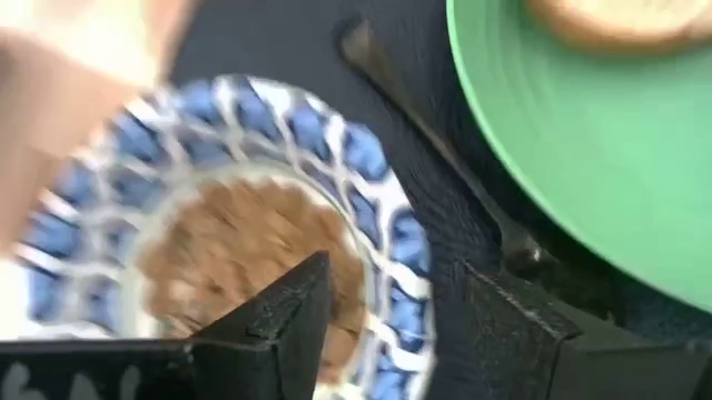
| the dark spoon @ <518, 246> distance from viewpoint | 6.0 inches |
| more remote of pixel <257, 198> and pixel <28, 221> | pixel <28, 221> |
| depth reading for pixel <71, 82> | 8.8 inches |
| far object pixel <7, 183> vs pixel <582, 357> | pixel <7, 183> |
